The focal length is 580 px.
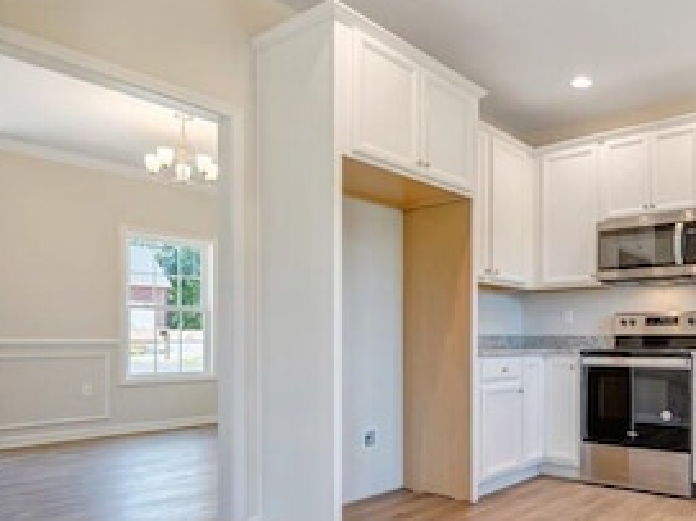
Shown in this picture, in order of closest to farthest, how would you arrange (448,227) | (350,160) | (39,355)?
1. (350,160)
2. (448,227)
3. (39,355)

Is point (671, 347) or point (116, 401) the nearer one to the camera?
point (671, 347)

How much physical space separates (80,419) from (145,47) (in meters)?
4.59

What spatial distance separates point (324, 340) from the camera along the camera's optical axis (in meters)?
2.82

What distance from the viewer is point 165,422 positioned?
23.5 feet

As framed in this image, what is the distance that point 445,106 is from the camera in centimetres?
342

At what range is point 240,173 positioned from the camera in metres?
3.29

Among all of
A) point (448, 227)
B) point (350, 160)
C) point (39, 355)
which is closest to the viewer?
point (350, 160)

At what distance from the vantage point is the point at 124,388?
6946 millimetres

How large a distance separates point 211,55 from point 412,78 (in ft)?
3.10

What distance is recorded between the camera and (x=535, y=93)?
4.18 meters

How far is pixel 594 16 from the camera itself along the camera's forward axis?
3123 millimetres

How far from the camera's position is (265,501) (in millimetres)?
3080

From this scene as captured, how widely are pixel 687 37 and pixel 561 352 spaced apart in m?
2.09

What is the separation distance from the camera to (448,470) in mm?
3474

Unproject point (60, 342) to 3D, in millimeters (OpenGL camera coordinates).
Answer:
(-2504, -879, -6663)

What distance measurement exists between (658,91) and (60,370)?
19.6 feet

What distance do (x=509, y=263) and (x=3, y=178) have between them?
484 cm

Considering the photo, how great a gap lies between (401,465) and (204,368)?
4.15 meters

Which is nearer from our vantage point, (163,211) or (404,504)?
(404,504)

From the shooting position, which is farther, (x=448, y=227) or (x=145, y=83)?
(x=448, y=227)

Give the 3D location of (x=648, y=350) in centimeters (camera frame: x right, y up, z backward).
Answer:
(196, -57, -336)

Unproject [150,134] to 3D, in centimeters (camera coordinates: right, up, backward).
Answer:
(-152, 103, -617)
